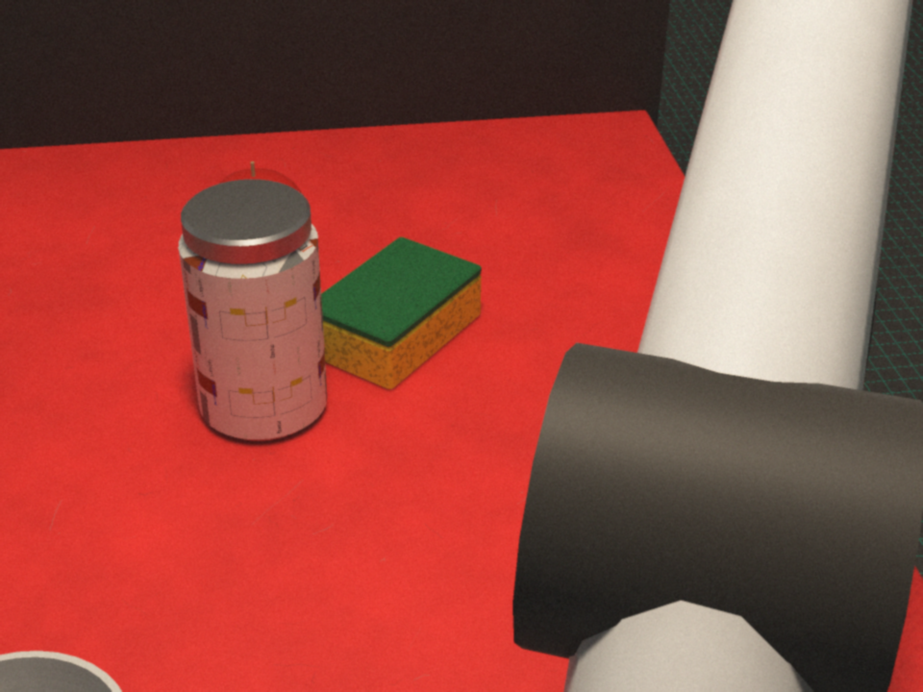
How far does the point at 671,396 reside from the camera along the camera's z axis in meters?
0.347

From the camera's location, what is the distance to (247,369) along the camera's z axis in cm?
74.7

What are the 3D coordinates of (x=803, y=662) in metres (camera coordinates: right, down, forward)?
(0.082, 0.076, 0.329)

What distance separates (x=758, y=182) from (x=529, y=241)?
0.555 metres

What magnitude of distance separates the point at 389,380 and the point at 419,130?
13.56 inches

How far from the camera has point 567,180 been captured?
3.403 feet

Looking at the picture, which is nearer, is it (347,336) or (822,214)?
(822,214)

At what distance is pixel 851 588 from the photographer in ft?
1.053

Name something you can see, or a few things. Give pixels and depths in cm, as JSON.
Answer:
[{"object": "sponge", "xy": [398, 310], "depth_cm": 82.5}]

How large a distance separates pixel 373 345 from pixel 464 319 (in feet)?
0.274

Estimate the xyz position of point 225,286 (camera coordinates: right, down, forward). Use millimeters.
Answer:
(-124, -31, 716)

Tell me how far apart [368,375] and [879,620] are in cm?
53.0

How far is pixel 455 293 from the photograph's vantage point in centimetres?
84.8

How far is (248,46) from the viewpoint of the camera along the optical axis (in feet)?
3.446

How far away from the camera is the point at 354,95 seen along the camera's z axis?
1.088 m

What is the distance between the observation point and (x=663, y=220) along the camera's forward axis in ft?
3.248

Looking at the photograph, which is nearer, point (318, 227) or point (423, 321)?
point (423, 321)

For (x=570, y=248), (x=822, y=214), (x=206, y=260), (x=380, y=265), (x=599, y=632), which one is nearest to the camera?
(x=599, y=632)
